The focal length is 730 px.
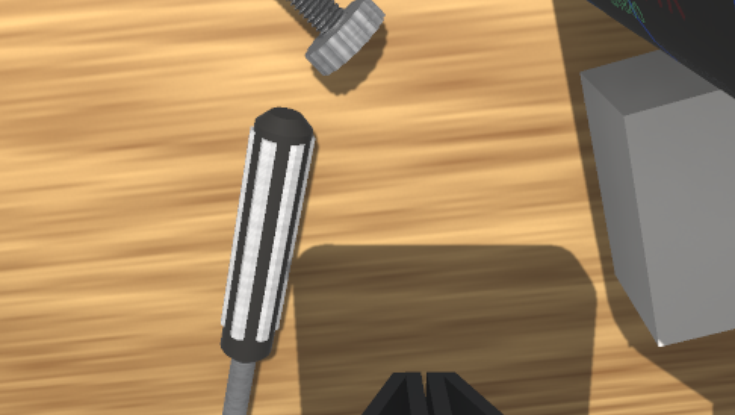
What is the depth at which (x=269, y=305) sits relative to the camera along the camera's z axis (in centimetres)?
18.5

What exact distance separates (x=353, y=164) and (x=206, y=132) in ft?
0.122

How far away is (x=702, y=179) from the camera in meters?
0.151

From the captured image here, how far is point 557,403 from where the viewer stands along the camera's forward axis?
21.9 centimetres

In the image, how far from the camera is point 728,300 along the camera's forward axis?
6.50 inches

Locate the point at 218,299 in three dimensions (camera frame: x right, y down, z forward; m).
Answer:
(-0.041, 0.025, 0.201)

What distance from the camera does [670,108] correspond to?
14.4 centimetres

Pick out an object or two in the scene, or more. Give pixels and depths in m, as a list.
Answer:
- screwdriver [260, 255]: 0.178 m
- bolt [321, 11]: 0.153 m
- block [688, 199]: 0.153 m

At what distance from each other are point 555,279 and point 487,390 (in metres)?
0.041

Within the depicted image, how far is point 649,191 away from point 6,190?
15.4 cm

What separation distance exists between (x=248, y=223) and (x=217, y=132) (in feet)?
0.079

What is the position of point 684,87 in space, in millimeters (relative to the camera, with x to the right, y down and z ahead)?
(65, -25, 149)

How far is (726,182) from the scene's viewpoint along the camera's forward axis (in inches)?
5.98

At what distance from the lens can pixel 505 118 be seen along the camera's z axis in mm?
178

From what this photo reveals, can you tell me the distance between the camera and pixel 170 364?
0.210 metres
